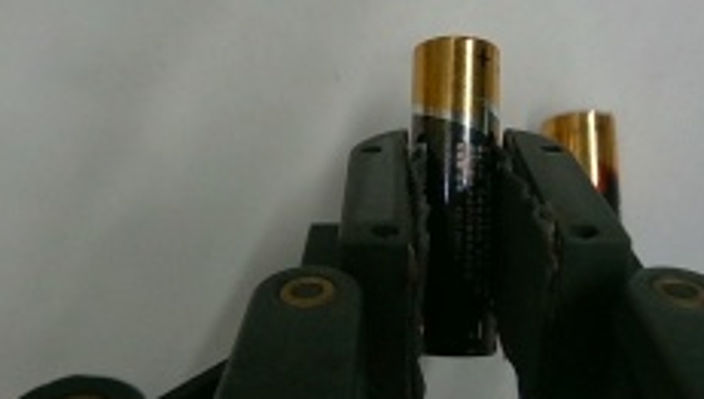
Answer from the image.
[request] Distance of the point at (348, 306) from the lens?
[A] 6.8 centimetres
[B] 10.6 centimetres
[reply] [A] 6.8 centimetres
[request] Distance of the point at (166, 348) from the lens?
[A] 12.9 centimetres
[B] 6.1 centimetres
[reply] [A] 12.9 centimetres
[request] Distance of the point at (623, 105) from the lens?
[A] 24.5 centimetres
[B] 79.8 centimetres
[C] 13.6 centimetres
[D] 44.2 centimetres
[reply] [C] 13.6 centimetres
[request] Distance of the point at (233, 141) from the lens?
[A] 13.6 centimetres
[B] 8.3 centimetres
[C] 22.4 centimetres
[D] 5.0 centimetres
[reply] [A] 13.6 centimetres
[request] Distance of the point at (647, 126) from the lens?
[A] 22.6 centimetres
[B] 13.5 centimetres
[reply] [B] 13.5 centimetres
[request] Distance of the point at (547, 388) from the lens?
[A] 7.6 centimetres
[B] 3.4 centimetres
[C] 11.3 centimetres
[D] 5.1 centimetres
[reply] [A] 7.6 centimetres
